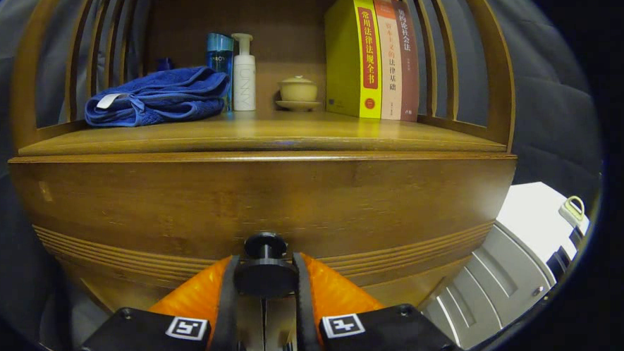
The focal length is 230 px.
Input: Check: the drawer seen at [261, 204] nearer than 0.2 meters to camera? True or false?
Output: True
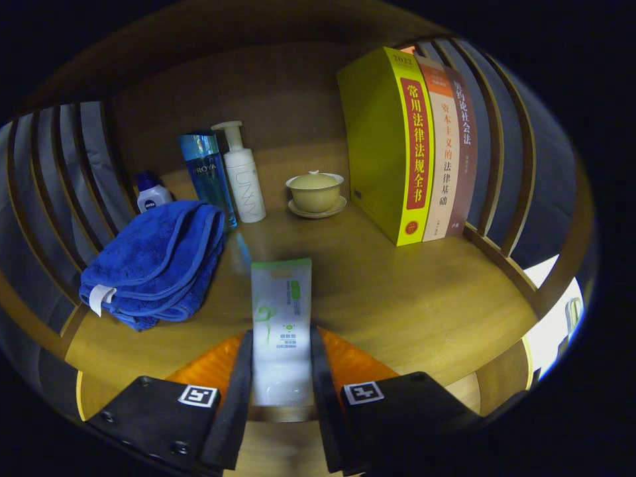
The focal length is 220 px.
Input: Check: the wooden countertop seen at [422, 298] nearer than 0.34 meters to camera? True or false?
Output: True
